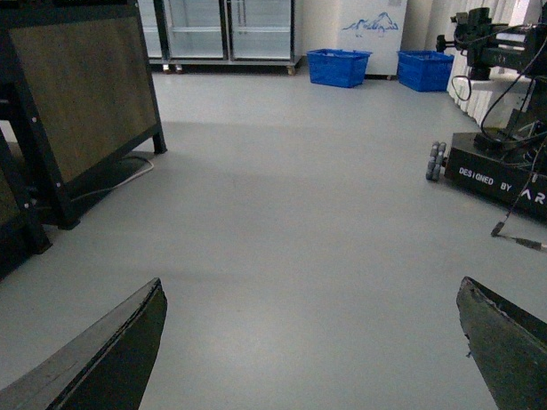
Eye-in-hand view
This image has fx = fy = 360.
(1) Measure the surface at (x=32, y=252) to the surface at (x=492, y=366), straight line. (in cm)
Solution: About 121.1 centimeters
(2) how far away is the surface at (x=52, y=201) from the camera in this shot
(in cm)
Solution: About 109.9 centimeters
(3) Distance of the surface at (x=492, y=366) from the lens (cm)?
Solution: About 8.2 centimeters
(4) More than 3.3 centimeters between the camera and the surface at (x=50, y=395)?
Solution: Yes
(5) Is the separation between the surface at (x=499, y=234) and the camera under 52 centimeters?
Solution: No
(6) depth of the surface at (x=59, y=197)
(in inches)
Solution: About 43.3 inches
